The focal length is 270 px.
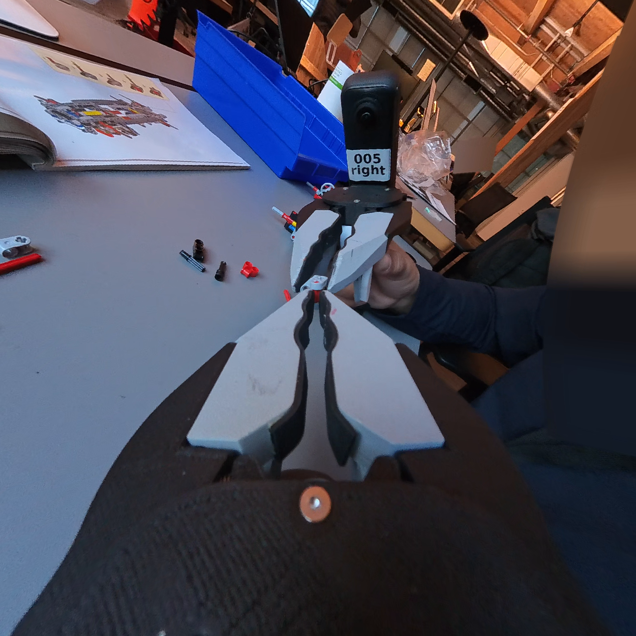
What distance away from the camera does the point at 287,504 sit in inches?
1.96

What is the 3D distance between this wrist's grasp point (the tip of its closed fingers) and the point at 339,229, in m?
0.084

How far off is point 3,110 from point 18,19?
29.4 cm

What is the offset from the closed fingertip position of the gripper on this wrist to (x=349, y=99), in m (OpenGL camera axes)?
(0.024, 0.152, -0.051)

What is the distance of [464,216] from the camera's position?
280.5 centimetres

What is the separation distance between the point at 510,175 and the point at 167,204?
408.8 cm

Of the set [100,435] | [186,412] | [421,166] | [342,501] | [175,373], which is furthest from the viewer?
[421,166]

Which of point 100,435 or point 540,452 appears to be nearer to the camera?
point 100,435

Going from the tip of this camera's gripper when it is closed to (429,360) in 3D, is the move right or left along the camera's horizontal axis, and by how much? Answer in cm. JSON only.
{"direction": "right", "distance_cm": 20.1}

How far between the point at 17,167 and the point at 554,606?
335mm

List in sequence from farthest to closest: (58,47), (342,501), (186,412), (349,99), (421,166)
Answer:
(421,166), (58,47), (349,99), (186,412), (342,501)

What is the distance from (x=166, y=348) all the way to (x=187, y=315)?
3.3cm

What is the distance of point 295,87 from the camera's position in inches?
23.16

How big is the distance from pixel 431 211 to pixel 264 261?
0.615m

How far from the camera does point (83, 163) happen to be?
227 mm

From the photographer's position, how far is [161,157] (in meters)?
0.295

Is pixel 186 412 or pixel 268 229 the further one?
pixel 268 229

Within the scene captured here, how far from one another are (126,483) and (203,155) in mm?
403

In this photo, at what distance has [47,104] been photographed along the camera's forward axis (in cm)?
24.5

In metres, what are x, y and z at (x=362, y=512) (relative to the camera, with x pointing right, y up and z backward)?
(0.008, -0.035, -0.049)

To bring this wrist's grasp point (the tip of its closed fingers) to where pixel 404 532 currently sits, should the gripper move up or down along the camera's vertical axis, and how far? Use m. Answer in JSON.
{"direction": "down", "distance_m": 0.052}

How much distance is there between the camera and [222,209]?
0.308 metres

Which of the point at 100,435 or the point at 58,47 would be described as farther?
the point at 58,47

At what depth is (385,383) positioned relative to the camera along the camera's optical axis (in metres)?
0.080

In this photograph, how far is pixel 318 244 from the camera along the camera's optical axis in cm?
18.5

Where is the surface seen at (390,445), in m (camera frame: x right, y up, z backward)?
(0.017, -0.030, -0.064)

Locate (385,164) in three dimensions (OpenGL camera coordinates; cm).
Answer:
(6.0, 13.7, -23.8)
